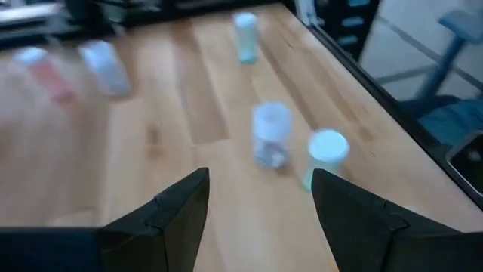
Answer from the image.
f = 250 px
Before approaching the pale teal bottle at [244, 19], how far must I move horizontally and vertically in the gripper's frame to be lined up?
0.010 meters to the left / 0.092 meters up

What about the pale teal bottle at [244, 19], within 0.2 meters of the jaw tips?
no

